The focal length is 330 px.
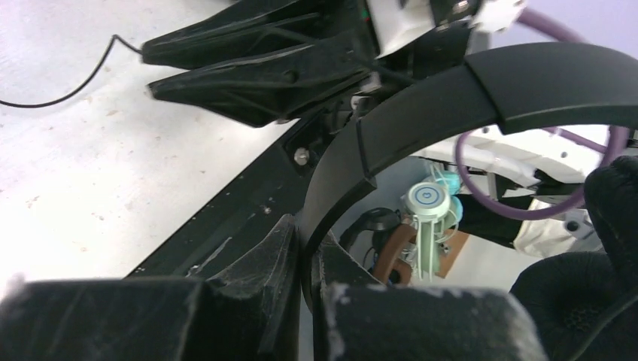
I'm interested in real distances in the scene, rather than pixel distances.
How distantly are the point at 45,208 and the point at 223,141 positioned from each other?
0.686ft

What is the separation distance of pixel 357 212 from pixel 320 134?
0.215 m

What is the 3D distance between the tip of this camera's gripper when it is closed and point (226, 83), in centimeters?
9.5

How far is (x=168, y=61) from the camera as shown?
0.642 ft

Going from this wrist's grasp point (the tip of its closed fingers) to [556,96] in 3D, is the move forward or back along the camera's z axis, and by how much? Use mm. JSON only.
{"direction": "back", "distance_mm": 84}

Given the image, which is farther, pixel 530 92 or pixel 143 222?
pixel 143 222

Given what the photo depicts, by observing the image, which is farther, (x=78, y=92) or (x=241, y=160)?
(x=241, y=160)

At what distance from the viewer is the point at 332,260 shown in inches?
3.55

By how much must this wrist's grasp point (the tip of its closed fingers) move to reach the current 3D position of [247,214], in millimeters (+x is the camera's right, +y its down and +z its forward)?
(-100, 29, 342)

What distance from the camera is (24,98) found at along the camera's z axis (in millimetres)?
299

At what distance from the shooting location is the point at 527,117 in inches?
2.55

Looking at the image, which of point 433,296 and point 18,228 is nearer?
point 433,296

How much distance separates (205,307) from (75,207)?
1.273 ft

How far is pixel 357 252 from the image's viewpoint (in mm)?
685

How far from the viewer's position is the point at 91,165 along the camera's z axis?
0.344 metres

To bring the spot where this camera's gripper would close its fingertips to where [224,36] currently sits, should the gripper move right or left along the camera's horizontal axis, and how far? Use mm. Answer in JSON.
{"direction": "left", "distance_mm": 50}

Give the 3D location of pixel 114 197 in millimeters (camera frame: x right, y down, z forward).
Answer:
(-229, 15, 365)

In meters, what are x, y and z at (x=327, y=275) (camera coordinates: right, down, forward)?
(0.003, 0.022, 0.080)

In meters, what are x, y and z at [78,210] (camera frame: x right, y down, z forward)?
(-0.254, 0.028, 0.343)

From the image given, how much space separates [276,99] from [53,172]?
26.4 cm

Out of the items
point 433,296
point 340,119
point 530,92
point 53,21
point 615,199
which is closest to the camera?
point 433,296

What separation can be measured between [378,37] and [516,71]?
0.131 meters

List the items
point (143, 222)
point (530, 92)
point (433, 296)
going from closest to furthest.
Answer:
point (433, 296)
point (530, 92)
point (143, 222)

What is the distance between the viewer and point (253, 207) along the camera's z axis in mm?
498

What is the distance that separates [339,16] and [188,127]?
0.930 ft

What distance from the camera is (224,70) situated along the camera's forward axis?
18.5 cm

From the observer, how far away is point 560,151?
1.065ft
